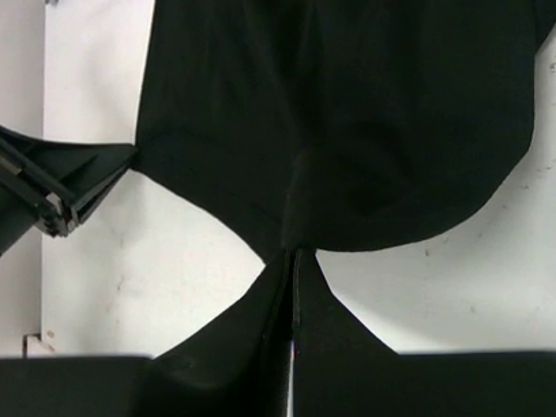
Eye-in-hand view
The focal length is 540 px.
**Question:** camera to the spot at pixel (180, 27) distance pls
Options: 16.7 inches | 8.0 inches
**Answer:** 16.7 inches

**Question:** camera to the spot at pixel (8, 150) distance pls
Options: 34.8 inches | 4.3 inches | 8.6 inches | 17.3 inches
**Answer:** 17.3 inches

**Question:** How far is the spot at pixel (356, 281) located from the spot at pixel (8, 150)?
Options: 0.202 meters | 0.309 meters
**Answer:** 0.309 meters

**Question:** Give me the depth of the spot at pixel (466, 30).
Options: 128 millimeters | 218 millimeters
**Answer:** 218 millimeters

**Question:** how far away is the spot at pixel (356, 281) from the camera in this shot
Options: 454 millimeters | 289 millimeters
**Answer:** 289 millimeters

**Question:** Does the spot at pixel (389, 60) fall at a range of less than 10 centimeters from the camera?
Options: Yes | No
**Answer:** No

